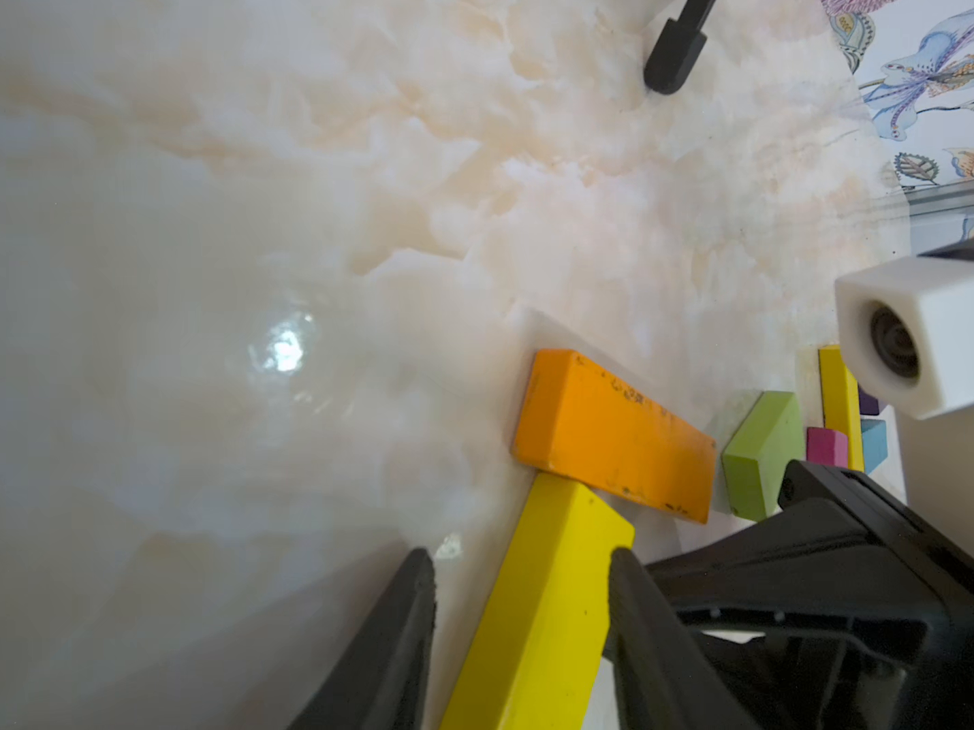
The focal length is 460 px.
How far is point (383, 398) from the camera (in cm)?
9.3
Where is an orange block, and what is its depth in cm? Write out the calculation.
Pixel: (594, 434)
Edge pixels: (603, 489), (637, 391)
Apparent size = √((637 − 603)² + (489 − 391)²) = 104 px
Actual size ≈ 2.8 cm
Depth = focal length × actual size ÷ apparent size = 460 × 2.8 ÷ 104 = 12.4 cm
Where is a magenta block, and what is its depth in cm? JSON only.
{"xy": [826, 442], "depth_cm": 27.7}
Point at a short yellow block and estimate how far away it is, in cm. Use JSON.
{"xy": [526, 677], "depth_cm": 9.7}
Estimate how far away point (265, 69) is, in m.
0.08
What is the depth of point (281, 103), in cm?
8.3
